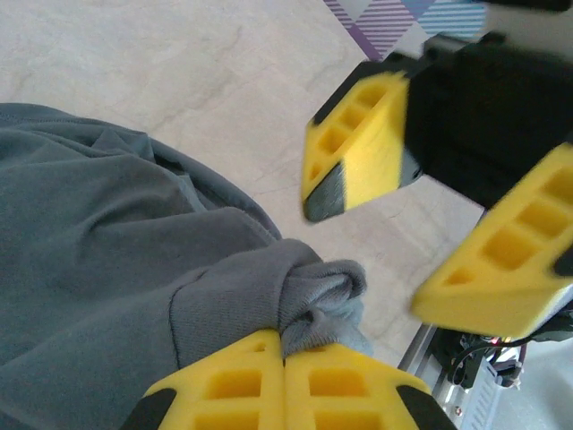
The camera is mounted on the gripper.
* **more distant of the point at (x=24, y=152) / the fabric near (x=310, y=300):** The point at (x=24, y=152).
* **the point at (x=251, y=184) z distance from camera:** 38.4 cm.
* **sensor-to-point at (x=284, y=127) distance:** 44.7 cm.
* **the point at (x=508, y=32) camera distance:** 13.2 cm.
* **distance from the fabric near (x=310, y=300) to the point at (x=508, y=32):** 12.9 cm.
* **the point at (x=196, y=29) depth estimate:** 44.1 cm.
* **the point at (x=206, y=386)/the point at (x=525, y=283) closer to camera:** The point at (x=206, y=386).
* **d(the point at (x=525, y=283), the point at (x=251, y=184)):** 31.7 cm.
